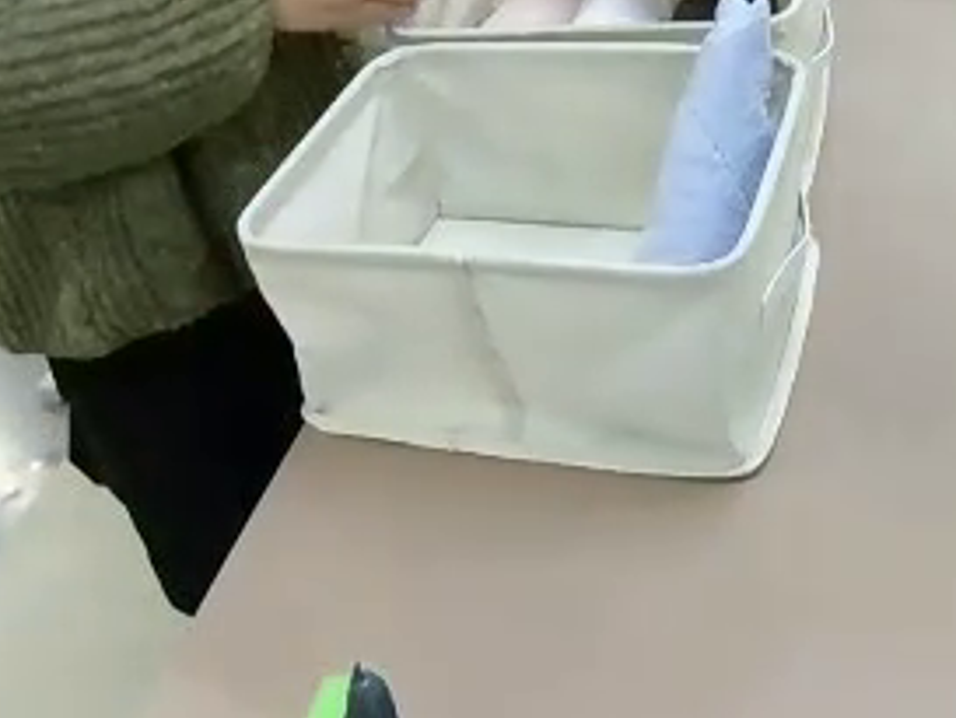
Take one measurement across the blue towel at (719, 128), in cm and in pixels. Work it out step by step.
True span: about 5.3 cm
Opposite edges: (678, 116), (772, 144)
Apparent span = sqrt((772 - 678)^2 + (144 - 116)^2) = 98 px
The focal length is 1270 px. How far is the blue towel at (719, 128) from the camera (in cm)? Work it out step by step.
Depth = focal length * true span / apparent span = 1270 * 5.3 / 98 = 68.7 cm
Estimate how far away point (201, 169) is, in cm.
78.3
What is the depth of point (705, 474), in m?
0.674
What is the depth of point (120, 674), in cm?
171.1
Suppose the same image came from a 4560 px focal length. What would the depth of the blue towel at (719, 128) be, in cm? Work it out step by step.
Depth = focal length * true span / apparent span = 4560 * 5.3 / 98 = 246.6 cm
